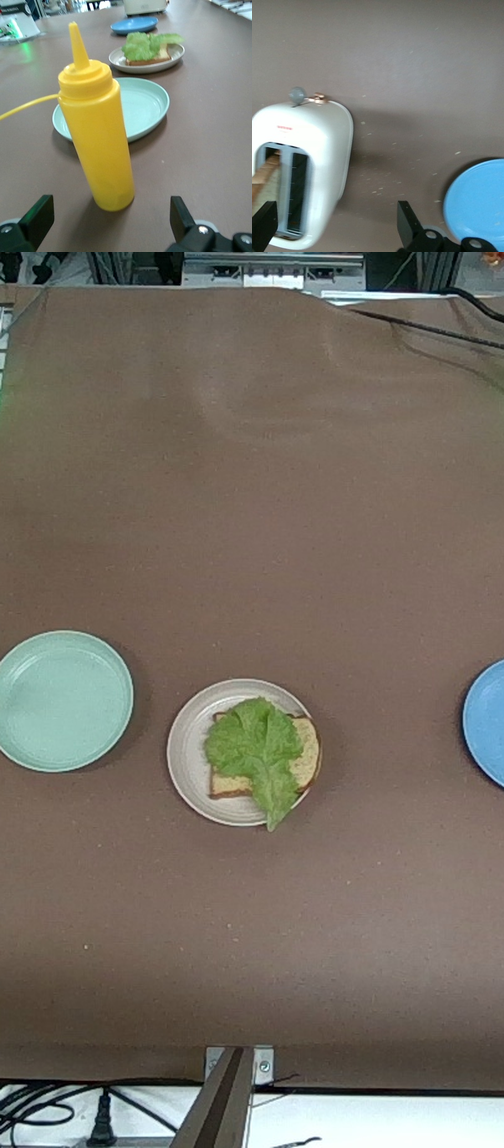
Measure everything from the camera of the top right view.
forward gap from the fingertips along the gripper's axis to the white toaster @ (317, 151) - 10.9 cm
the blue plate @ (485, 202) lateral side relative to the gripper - Right
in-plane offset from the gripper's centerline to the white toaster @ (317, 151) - 3.5 cm to the left / 2.1 cm up
